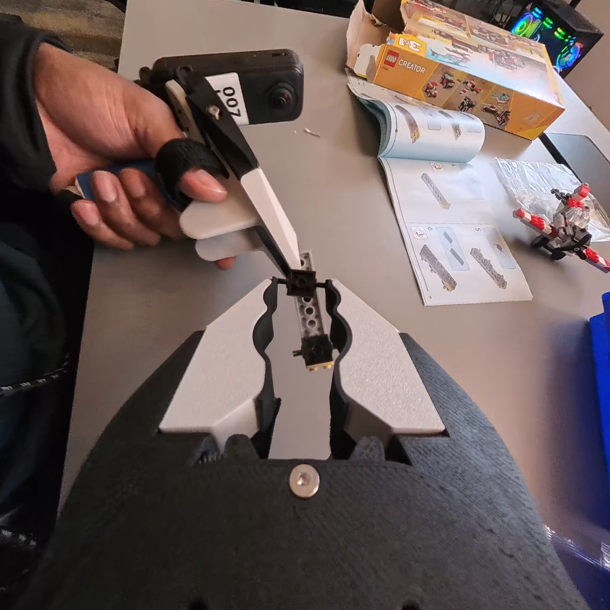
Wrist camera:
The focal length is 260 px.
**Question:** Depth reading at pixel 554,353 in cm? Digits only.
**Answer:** 24.4

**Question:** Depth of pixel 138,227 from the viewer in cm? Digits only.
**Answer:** 17.5

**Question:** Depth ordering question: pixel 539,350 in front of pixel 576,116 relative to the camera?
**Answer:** Yes

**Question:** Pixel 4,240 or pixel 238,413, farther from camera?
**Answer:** pixel 4,240

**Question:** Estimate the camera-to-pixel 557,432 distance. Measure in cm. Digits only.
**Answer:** 21.3

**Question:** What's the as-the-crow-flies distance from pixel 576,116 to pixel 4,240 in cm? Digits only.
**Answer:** 81.5

